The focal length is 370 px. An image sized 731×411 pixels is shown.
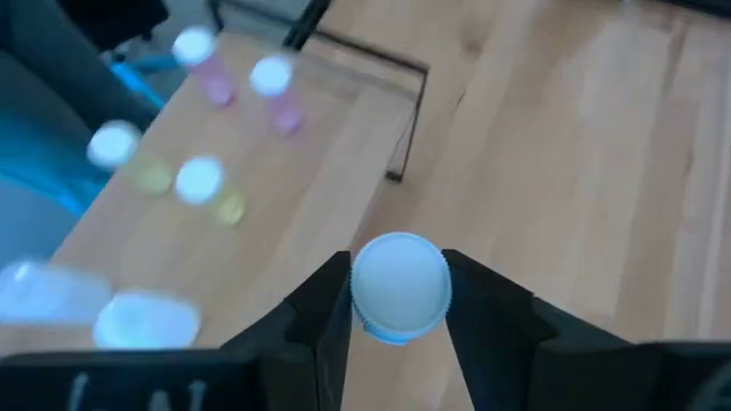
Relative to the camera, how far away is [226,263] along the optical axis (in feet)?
0.89

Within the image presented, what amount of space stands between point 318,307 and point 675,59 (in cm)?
66.3

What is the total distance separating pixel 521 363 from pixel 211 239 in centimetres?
25.5

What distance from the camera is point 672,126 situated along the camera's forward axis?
0.47m

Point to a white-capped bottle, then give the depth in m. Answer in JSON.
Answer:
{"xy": [399, 284], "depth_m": 0.093}

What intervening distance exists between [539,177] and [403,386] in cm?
28.9

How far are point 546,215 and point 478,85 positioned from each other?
0.644 feet

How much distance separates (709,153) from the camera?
0.46m

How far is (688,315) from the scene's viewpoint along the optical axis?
39.0 cm

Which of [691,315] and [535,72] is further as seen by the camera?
[535,72]

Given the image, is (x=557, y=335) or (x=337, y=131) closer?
(x=557, y=335)

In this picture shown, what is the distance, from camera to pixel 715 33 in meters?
0.52

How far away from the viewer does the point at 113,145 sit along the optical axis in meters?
0.24

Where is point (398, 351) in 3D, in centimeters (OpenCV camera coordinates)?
(3.6, 15.5, 38.3)

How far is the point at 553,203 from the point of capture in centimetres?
43.8

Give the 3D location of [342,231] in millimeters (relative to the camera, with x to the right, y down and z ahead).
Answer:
(-16, 22, 277)

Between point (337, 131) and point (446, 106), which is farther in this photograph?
point (446, 106)

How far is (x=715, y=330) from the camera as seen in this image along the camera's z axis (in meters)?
0.38
